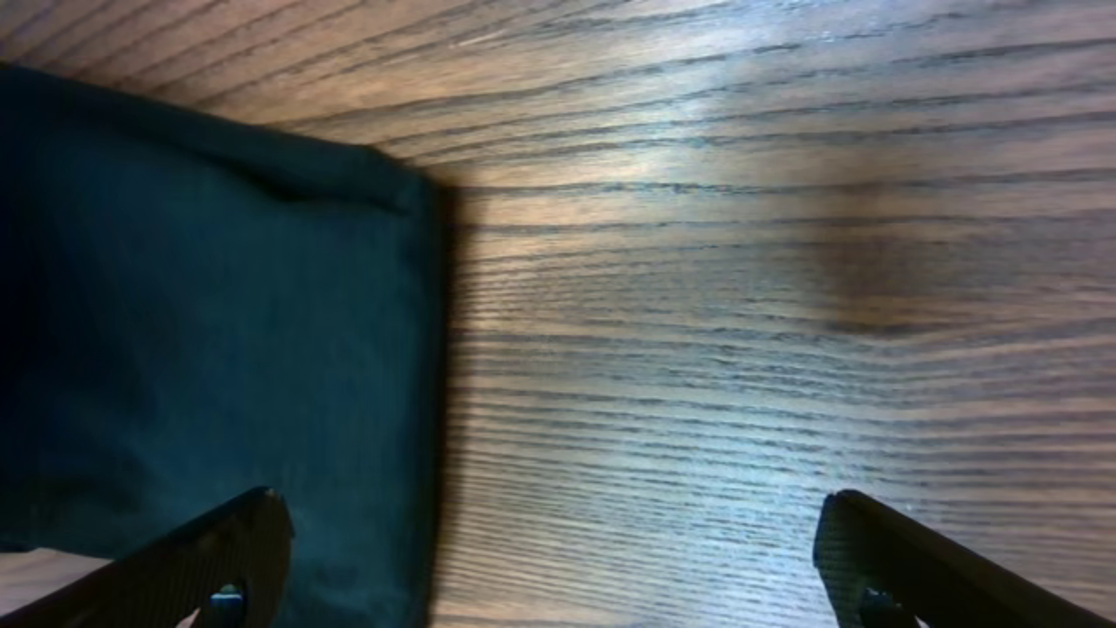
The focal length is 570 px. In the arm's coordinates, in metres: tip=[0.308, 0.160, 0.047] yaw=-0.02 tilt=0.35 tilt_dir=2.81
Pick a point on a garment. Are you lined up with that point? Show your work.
Garment: at (222, 311)
Going straight down, the gripper lands at: (626, 381)
Gap right in the picture ≈ -0.127 m
Gap up in the picture ≈ 0.007 m
Picture right, in the arm's axes = (cos(yaw), sin(yaw)) = (cos(-0.02), sin(-0.02)) = (1.000, -0.020)
Picture up, in the arm's axes = (-sin(yaw), cos(yaw)) = (0.020, 1.000)
Move = gap right × picture right + gap up × picture up = -0.127 × (1.000, -0.020) + 0.007 × (0.020, 1.000) = (-0.127, 0.010) m
New position = tip + move = (0.308, 0.160) + (-0.127, 0.010) = (0.181, 0.170) m
Length of the move = √((-0.127)² + 0.010²) = 0.127 m
Lined up (within 0.02 m)? 0.127 ≥ 0.02, so no
